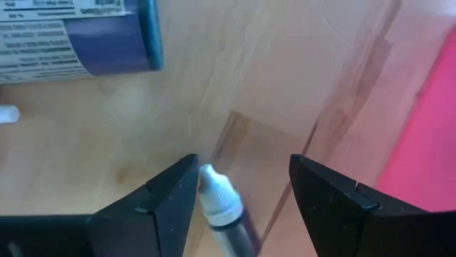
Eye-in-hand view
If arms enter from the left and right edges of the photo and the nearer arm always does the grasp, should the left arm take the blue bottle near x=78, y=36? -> yes
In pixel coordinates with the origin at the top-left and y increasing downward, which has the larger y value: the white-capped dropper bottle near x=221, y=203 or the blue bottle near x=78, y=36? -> the white-capped dropper bottle
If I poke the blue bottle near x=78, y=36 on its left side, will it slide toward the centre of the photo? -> yes
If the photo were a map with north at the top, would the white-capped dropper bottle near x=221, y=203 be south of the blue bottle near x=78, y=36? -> yes
